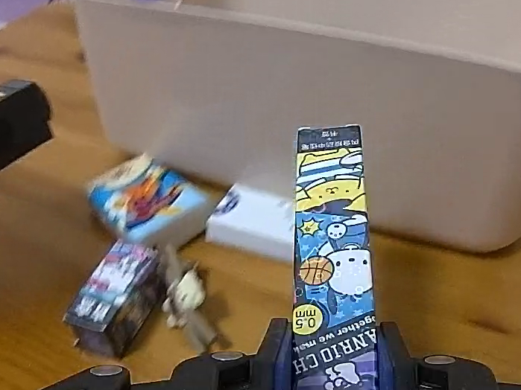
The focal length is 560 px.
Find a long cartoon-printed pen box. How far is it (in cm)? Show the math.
Pixel: (333, 316)
Opposite edges: (294, 283), (372, 283)
Size in pixels = 372 - 294 = 78 px
True size ≈ 2.0 cm
Depth = focal length × true size / size in pixels = 560 × 2.0 / 78 = 14.4 cm
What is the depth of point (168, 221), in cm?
27.4
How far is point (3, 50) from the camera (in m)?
0.485
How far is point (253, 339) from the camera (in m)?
0.249
